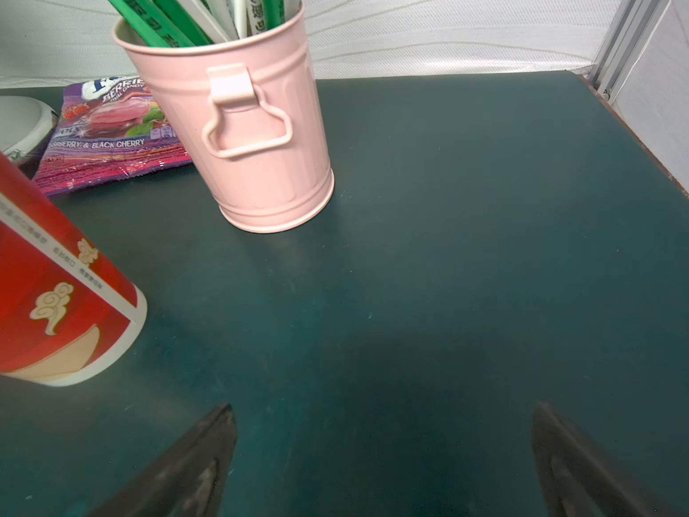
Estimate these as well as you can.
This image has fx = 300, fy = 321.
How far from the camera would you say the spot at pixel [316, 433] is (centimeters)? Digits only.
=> 15.7
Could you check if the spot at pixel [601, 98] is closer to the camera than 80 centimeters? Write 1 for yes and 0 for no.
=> 1
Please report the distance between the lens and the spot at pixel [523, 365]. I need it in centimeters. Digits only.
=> 16.3
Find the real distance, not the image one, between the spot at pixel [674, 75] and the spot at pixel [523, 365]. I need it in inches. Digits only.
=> 13.1
